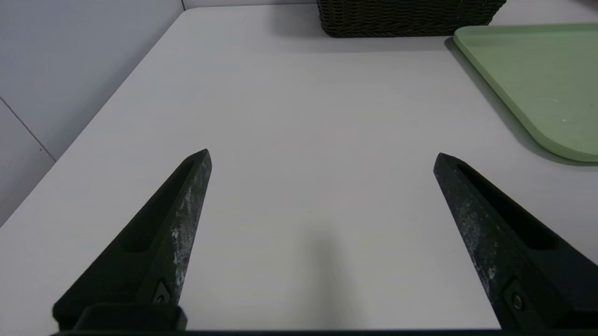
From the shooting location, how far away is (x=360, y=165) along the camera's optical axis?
250 mm

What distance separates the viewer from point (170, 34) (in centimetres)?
47.7

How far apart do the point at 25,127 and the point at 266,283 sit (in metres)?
0.25

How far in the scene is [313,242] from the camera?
201mm

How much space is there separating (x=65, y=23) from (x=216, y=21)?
0.25 meters

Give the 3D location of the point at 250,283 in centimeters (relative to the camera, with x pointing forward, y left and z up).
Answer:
(18.2, 2.9, -6.9)

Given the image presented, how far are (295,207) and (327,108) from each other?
0.13 meters

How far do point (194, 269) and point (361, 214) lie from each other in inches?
4.64

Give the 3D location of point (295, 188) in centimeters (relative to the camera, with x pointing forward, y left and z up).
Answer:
(23.6, 0.3, -1.4)

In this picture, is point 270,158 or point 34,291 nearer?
point 34,291

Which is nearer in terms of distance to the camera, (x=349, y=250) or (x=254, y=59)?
(x=349, y=250)

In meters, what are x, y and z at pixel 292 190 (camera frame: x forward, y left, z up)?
(0.234, 0.005, -0.016)

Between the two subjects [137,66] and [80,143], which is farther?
[137,66]

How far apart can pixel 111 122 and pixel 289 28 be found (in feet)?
0.98

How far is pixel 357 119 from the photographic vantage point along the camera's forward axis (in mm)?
296

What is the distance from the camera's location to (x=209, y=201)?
0.23 metres

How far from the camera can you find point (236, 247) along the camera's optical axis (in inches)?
7.87

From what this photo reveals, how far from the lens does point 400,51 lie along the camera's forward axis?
40.0cm

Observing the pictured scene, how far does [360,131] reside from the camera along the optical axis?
0.927 ft

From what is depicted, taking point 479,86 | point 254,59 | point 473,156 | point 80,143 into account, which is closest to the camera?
point 473,156

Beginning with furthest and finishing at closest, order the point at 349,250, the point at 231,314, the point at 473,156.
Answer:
1. the point at 473,156
2. the point at 349,250
3. the point at 231,314

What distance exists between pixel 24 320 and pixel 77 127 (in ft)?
0.69

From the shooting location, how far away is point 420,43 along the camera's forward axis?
0.42m
